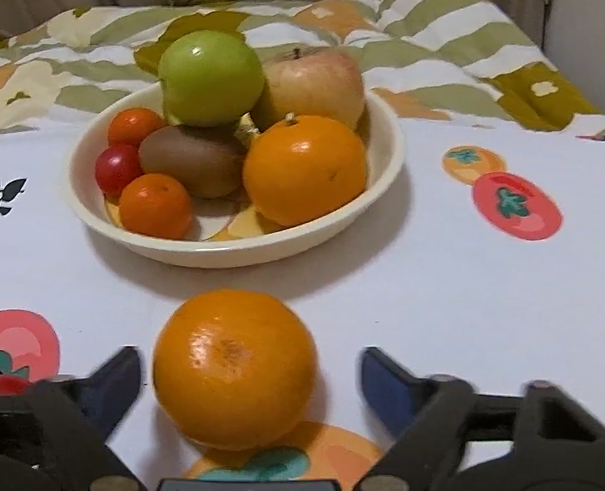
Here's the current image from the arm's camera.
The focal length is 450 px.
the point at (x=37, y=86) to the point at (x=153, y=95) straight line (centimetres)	72
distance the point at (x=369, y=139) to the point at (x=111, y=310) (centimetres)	18
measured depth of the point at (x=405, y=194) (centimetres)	27
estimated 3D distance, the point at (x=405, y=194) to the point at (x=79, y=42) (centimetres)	115
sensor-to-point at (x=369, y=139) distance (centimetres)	28
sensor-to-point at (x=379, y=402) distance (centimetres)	12
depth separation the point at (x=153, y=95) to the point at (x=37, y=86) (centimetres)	51
